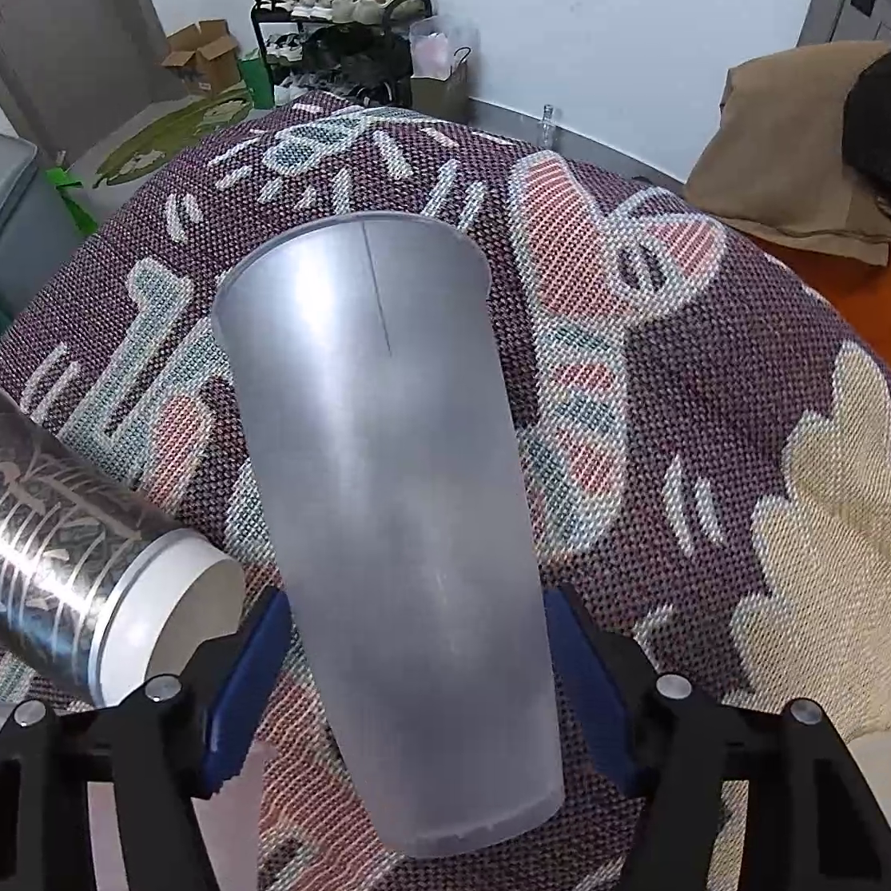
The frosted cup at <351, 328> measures 60 mm across.
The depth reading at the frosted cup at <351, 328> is 104 mm.
